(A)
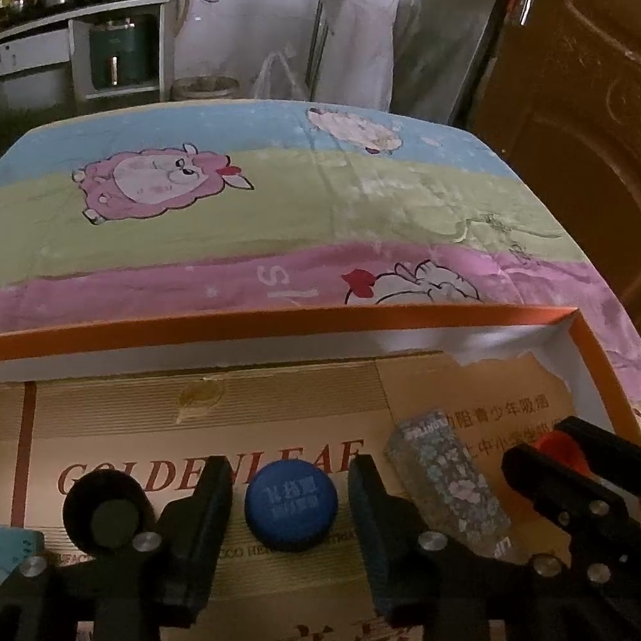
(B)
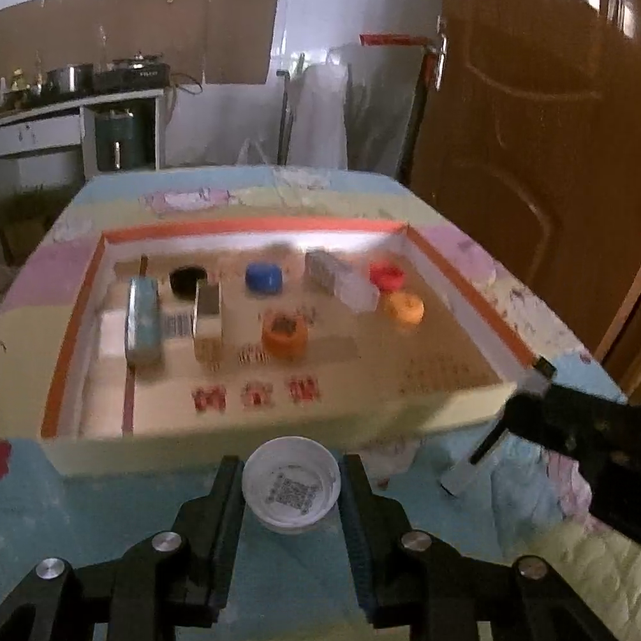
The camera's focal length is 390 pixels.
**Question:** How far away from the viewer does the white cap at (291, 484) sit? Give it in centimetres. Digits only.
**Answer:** 11.5

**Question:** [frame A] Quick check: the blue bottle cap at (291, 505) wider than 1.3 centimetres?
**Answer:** Yep.

